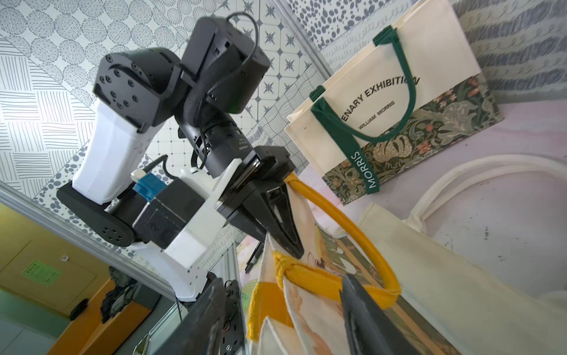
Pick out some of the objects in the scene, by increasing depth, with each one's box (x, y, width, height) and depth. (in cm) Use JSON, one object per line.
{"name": "white tote bag", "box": [360, 154, 207, 201], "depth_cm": 23.4}
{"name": "cream bag with green handle", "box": [286, 0, 195, 176], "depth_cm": 34.7}
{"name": "white tote bag", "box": [285, 0, 217, 204], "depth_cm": 38.4}

